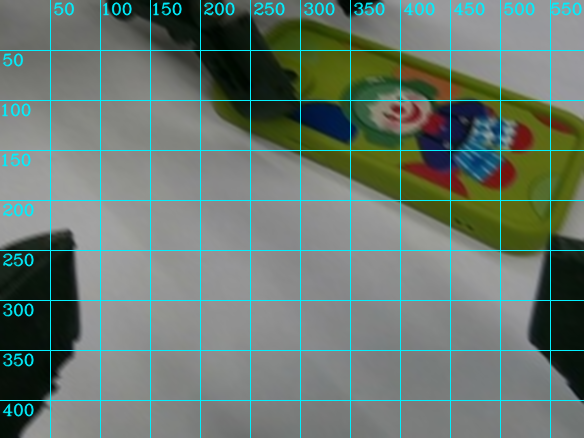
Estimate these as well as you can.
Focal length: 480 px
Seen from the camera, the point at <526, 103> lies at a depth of 20.7 centimetres.
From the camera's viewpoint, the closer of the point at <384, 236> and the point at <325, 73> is the point at <384, 236>.
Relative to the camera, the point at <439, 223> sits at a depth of 18.2 centimetres.
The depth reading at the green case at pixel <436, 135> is 19.5 centimetres.
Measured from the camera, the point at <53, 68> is 23.4 centimetres away.
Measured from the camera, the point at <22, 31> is 25.4 centimetres away.
